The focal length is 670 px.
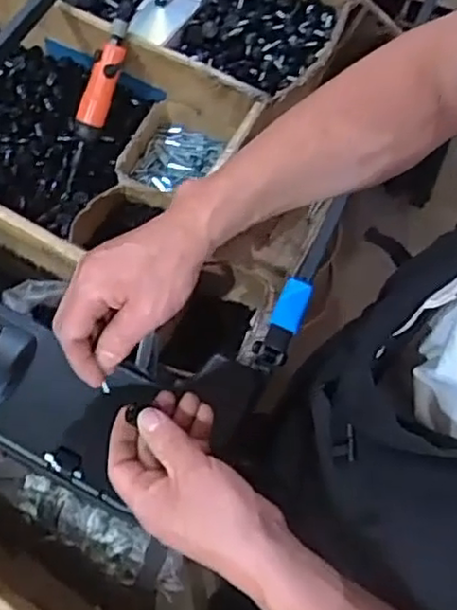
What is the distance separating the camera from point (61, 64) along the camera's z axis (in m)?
1.004

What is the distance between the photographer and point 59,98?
0.978 metres

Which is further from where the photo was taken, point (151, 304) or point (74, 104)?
point (74, 104)

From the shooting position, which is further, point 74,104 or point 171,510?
point 74,104

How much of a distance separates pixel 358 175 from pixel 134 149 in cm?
46.4

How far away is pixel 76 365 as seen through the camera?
51.2cm

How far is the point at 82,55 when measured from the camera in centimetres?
96.7

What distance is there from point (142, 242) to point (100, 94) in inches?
18.84

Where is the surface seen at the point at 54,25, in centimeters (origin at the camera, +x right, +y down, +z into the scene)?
(-26.6, -42.8, 96.1)

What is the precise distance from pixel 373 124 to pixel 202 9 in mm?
660

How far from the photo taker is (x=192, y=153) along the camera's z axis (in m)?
0.981

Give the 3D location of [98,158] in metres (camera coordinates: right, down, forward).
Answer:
(-0.193, -0.218, 0.960)

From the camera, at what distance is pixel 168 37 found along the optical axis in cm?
103.9

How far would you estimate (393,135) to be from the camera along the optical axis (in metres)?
0.521

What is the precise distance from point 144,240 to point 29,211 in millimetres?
499

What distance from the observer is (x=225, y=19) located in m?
1.053

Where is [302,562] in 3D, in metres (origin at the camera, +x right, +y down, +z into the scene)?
(0.048, 0.173, 0.487)

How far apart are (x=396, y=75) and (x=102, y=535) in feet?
1.536

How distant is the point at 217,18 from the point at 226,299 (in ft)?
1.548

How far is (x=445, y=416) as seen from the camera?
40.4 cm
